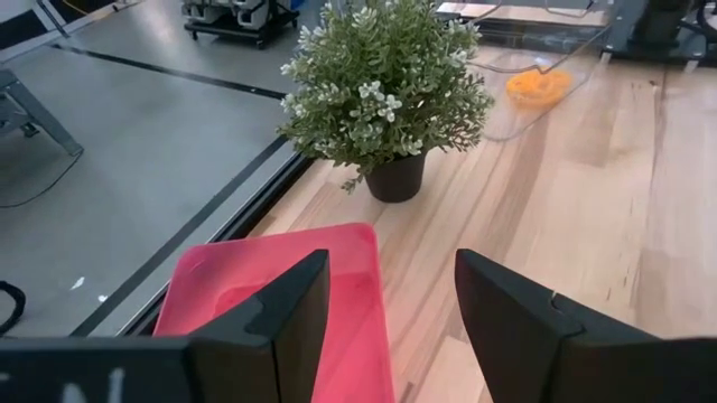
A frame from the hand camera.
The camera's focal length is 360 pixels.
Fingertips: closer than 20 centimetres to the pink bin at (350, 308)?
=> No
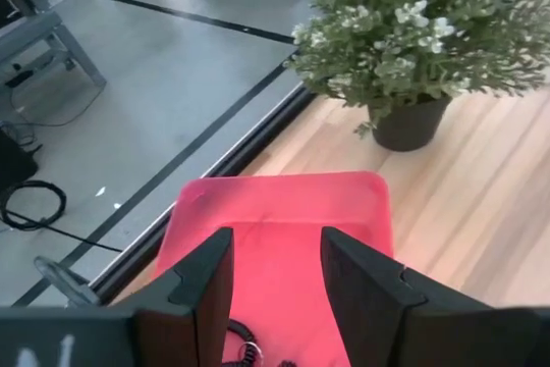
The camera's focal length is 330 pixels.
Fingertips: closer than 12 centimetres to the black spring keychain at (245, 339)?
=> No
